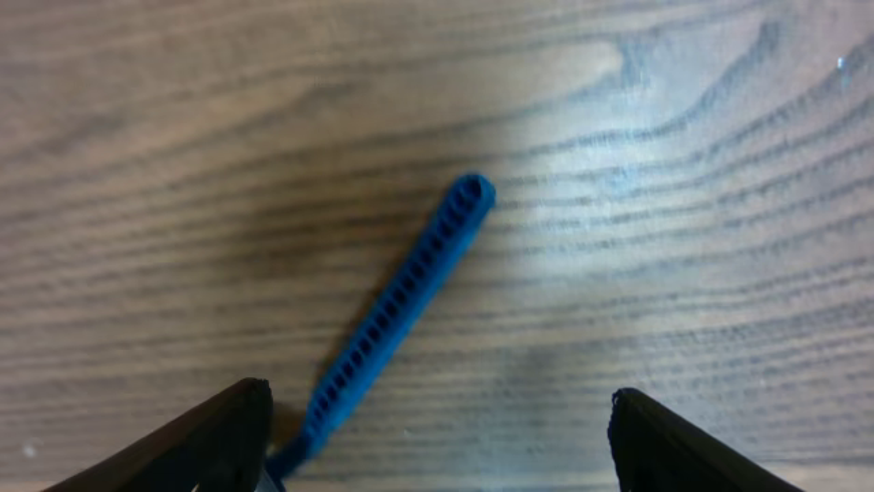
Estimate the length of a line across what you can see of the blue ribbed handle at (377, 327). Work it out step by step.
Physical size ≈ 1.2 cm
Opposite edges: (365, 319), (399, 342)
Size in the image = sqrt((399 - 365)^2 + (342 - 319)^2) = 41 px
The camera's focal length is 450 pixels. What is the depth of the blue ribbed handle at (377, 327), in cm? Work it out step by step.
Depth = focal length * physical size / size in the image = 450 * 1.2 / 41 = 13.2 cm
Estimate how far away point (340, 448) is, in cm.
14.2
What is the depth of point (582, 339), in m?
0.13
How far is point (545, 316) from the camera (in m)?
0.13
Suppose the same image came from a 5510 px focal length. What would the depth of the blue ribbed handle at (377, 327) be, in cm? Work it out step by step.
Depth = focal length * physical size / size in the image = 5510 * 1.2 / 41 = 161.3 cm
